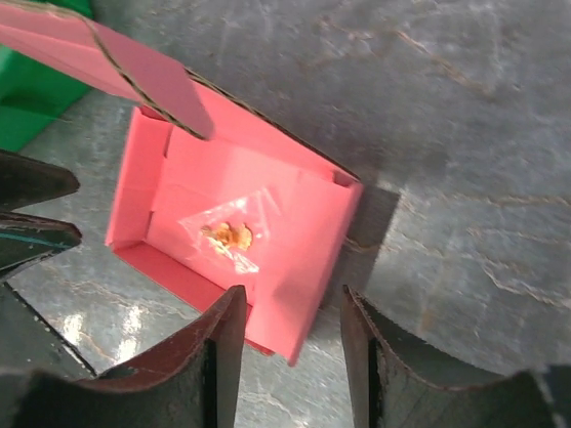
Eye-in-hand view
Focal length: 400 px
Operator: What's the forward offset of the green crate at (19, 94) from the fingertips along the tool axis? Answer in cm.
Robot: 15.1
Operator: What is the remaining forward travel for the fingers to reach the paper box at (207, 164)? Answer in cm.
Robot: 9.3
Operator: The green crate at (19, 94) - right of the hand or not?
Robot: No.
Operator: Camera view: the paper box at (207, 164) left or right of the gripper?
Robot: left
